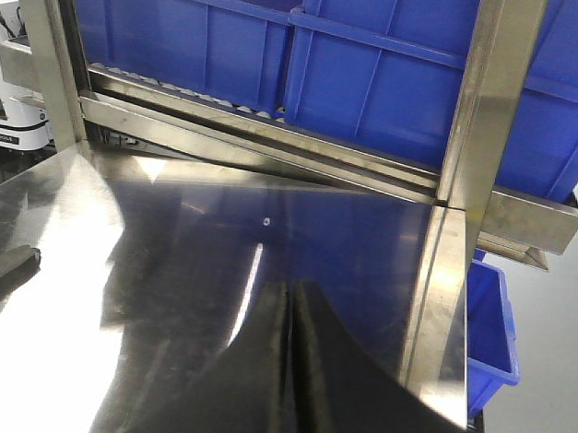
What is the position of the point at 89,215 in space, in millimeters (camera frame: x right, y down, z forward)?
(-245, -2, 566)

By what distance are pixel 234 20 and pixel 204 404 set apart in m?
0.72

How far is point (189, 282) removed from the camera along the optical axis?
47.2cm

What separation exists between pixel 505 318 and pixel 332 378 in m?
1.07

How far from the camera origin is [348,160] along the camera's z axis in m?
0.68

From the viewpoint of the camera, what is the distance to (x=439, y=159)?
690 mm

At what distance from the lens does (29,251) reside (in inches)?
19.26

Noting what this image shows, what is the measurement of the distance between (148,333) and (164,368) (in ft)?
0.14

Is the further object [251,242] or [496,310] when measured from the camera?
[496,310]

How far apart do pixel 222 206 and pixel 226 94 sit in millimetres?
280

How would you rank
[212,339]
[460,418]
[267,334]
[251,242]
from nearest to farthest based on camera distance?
1. [267,334]
2. [460,418]
3. [212,339]
4. [251,242]

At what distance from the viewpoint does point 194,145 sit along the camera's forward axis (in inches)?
27.99

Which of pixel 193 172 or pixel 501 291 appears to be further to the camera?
pixel 501 291

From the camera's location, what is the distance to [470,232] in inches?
24.68

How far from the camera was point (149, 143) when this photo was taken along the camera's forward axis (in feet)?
2.45

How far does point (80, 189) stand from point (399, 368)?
0.47 metres

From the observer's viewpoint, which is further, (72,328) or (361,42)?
(361,42)

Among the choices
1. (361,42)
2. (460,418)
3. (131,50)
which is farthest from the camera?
(131,50)

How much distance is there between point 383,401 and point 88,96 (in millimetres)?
771

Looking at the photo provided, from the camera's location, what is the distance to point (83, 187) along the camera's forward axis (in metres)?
0.62

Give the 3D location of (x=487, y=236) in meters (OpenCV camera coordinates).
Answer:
(0.306, 0.030, 0.711)

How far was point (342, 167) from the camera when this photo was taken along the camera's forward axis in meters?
0.68

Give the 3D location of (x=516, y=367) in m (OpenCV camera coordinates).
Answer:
(0.450, 0.298, 0.920)
